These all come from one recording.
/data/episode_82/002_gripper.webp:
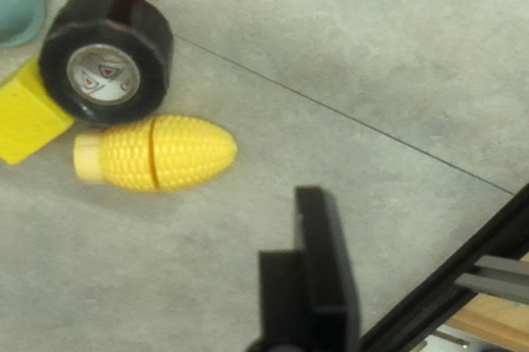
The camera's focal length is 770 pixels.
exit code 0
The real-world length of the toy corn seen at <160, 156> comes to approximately 8 cm.
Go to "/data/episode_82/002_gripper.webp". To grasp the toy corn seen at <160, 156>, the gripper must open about 4 cm.
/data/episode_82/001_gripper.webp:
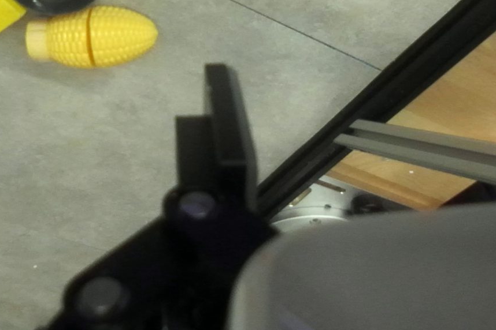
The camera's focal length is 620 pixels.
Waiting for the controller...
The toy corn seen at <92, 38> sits 37 cm from the camera.
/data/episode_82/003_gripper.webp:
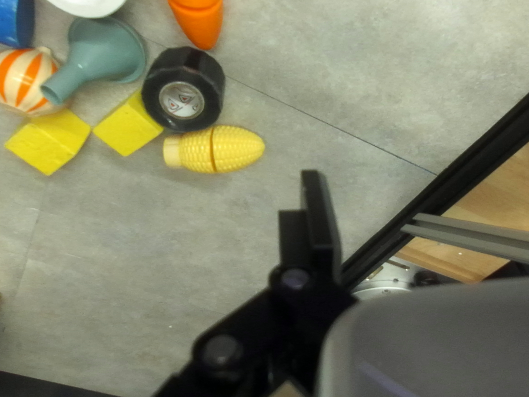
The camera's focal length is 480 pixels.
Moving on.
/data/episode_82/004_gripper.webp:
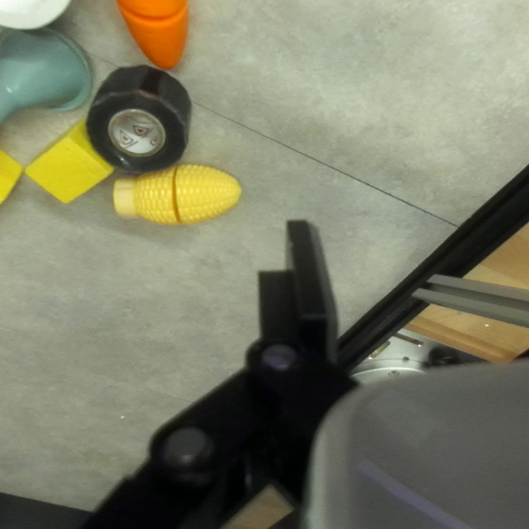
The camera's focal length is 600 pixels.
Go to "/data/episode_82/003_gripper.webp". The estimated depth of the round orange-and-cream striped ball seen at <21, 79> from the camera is 31 cm.
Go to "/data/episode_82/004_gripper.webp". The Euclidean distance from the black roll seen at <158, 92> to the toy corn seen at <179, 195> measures 7 cm.
